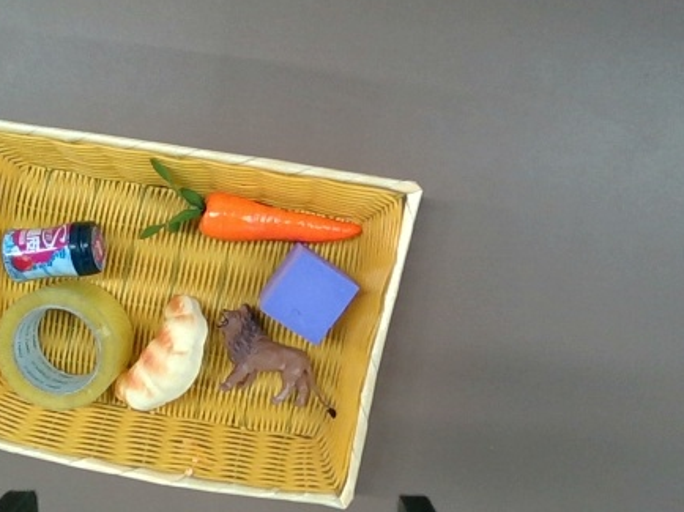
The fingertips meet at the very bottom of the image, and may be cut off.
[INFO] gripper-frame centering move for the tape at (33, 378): 19.4cm to the left / 6.8cm down
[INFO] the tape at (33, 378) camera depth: 55.2cm
